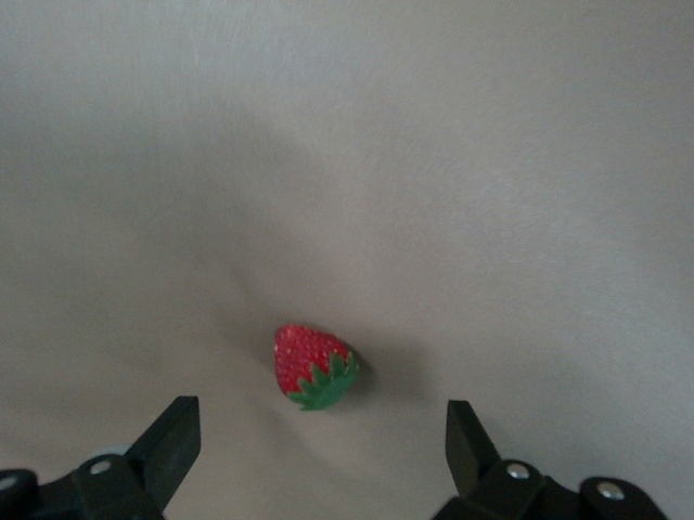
Measured across, the small red strawberry at (317, 368) comes to 3.2cm.
The distance from the camera to the small red strawberry at (317, 368) comes out to 15.9cm.
